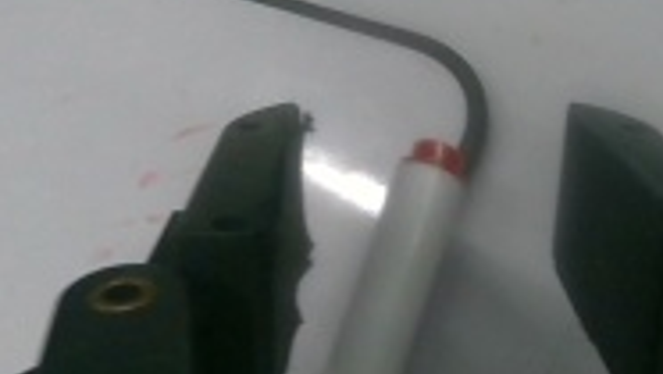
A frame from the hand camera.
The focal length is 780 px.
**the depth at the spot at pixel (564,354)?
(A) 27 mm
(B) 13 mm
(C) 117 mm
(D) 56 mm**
C

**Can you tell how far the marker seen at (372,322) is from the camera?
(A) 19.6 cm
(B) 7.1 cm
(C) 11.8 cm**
C

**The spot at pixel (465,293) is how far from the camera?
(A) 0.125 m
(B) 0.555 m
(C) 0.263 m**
A

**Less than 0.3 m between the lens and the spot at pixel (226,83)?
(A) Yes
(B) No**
A

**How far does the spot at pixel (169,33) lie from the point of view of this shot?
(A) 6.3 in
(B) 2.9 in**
A

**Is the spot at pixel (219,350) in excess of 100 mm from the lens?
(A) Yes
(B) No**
B

